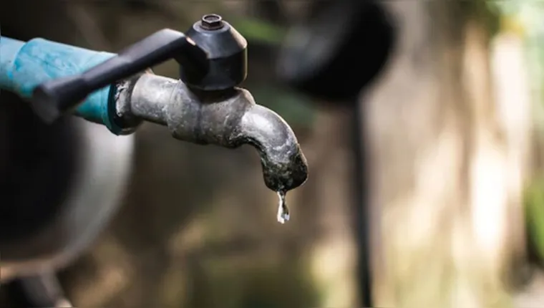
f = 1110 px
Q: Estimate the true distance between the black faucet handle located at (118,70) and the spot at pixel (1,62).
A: 8.8 cm
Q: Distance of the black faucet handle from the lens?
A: 42.0 cm
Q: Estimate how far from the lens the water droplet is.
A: 48.2 cm
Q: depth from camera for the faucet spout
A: 45.8 cm
